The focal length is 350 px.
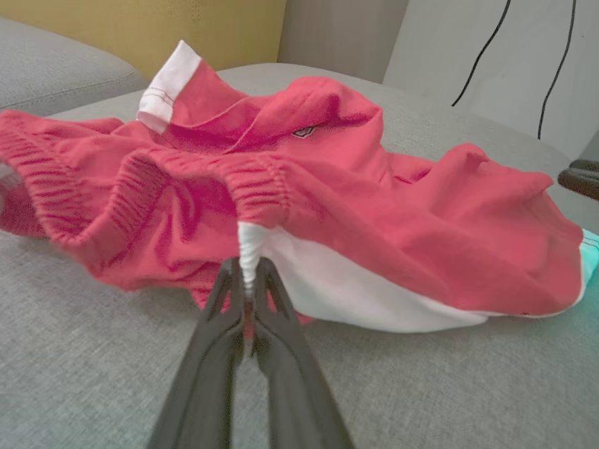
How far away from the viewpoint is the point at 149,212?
12.0cm

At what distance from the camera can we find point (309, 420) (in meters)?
0.06

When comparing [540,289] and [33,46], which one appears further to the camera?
[33,46]

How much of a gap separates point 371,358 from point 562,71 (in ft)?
3.16

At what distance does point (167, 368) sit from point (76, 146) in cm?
8.7

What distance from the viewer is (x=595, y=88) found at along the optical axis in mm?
825

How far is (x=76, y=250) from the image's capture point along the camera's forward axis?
10.6 cm

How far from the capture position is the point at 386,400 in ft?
0.43

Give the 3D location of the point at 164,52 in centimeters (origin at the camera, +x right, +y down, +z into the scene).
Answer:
(-22.8, -29.2, 56.8)

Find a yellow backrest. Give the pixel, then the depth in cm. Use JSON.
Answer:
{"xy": [100, 9], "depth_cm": 57.7}

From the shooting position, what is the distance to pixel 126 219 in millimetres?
114

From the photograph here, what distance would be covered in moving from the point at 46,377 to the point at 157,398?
1.54 inches

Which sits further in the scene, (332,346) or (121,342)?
(332,346)

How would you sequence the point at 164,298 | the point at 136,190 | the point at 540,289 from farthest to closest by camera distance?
the point at 540,289 → the point at 164,298 → the point at 136,190

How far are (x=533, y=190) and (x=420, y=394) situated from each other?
0.18m

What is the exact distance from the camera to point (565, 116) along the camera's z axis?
2.860ft

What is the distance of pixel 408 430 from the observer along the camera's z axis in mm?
124

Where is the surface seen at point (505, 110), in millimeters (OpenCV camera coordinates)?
(495, -276, 918)
